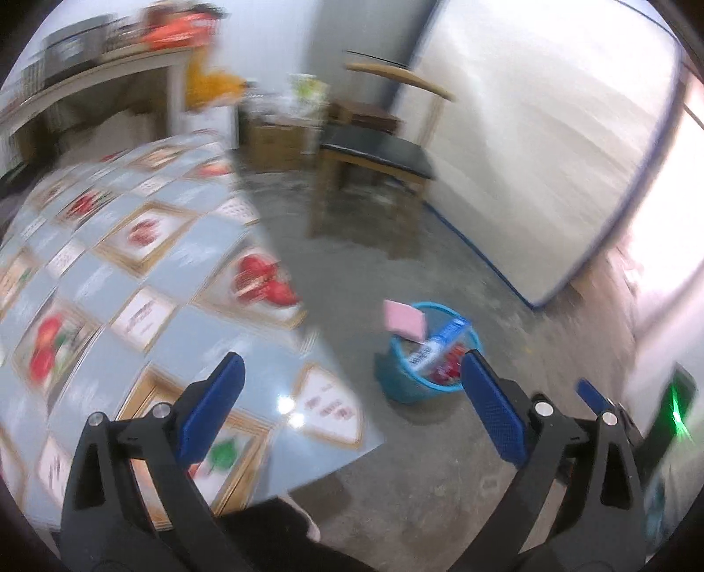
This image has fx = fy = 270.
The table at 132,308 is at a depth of 213 millimeters.
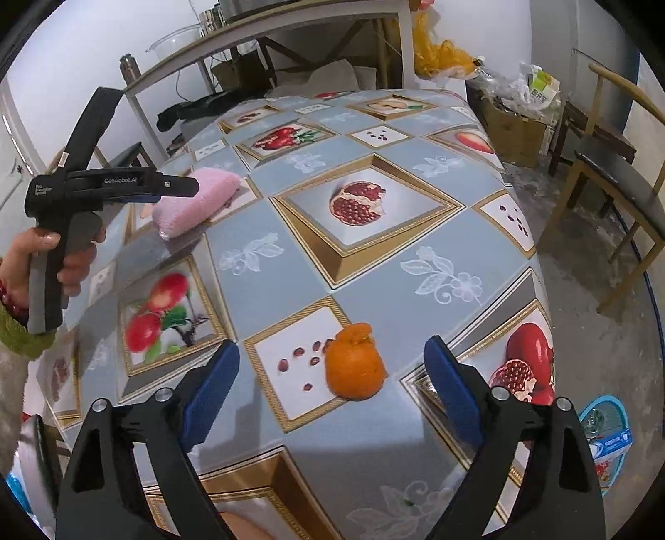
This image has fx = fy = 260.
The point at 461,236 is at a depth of 177 millimeters.
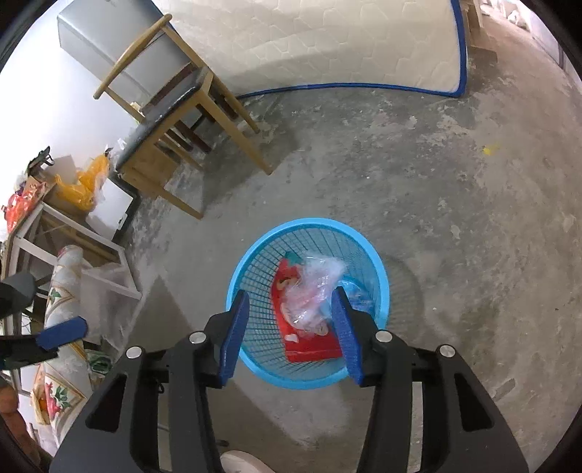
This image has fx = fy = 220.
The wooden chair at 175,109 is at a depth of 470 millimeters.
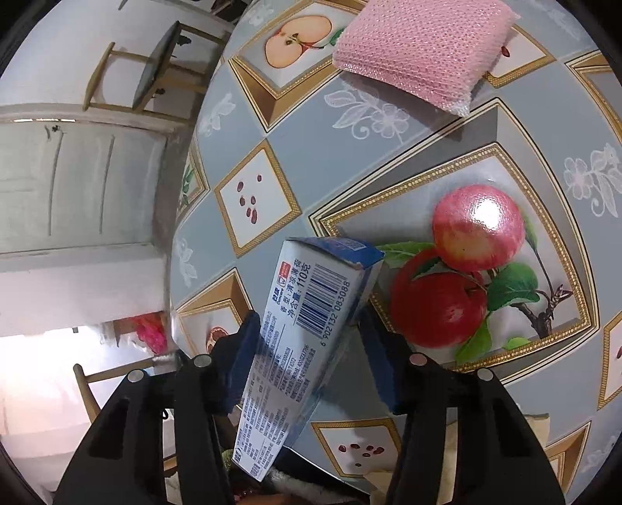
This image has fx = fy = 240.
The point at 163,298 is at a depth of 1434 millimeters.
